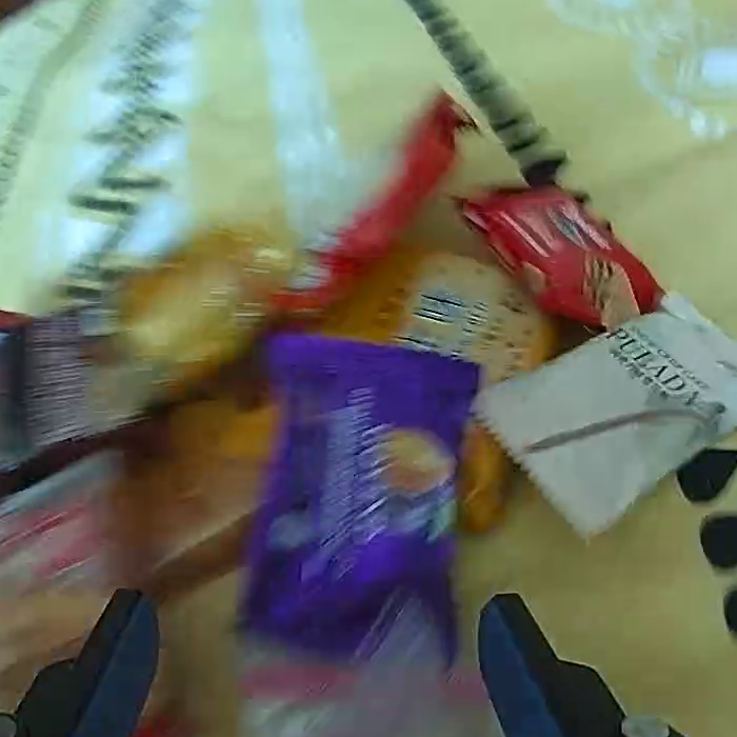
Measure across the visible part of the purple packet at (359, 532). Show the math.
Real size ~ 7.4 cm
Opposite edges: (346, 660), (378, 346)
Size in pixels = sqrt((378 - 346)**2 + (660 - 346)**2) = 316 px
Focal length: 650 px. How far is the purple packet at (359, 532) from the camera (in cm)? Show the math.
Depth = focal length * real size / size in pixels = 650 * 7.4 / 316 = 15.2 cm
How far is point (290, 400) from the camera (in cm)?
15.3
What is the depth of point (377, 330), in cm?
18.7
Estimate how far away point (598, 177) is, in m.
0.202
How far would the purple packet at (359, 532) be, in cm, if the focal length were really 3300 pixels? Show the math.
Depth = focal length * real size / size in pixels = 3300 * 7.4 / 316 = 77.3 cm
